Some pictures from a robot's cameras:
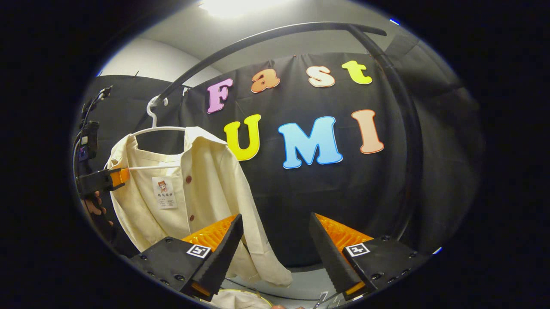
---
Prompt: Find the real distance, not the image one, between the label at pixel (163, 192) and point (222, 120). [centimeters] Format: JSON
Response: {"result_cm": 83.0}

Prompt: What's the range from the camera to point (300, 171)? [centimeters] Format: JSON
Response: {"result_cm": 76.7}

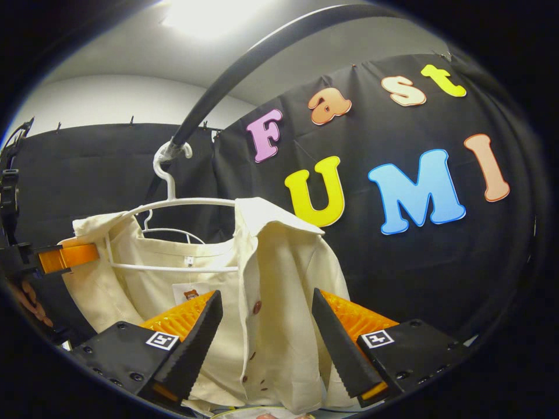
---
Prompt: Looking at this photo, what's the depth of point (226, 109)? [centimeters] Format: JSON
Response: {"result_cm": 220.5}

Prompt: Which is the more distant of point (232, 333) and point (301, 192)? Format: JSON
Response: {"result": "point (301, 192)"}

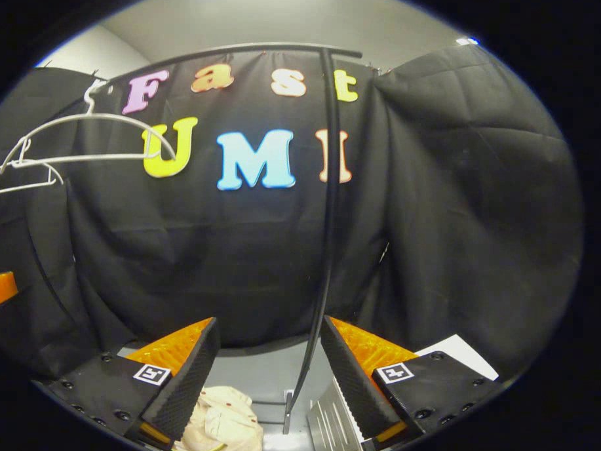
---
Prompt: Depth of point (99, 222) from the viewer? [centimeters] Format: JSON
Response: {"result_cm": 66.2}

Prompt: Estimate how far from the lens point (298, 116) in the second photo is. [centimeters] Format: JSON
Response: {"result_cm": 89.5}

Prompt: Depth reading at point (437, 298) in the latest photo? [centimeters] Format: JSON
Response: {"result_cm": 66.1}

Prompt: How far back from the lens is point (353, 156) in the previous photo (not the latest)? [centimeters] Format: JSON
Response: {"result_cm": 71.1}

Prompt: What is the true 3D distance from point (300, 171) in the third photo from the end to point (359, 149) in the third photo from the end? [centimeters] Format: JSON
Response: {"result_cm": 38.0}

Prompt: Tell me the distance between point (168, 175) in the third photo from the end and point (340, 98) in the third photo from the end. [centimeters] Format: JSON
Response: {"result_cm": 96.4}

